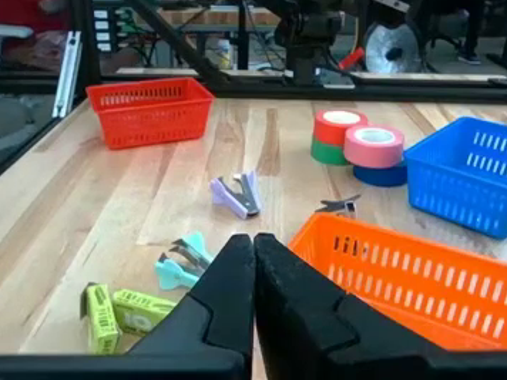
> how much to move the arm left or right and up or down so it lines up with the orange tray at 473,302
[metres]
Right by 0.154 meters, then down by 0.121 meters
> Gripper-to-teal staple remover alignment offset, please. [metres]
Left by 0.040 meters, then down by 0.132 meters
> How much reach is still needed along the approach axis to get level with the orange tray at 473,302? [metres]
0.156 meters
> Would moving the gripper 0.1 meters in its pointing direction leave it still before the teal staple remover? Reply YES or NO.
YES
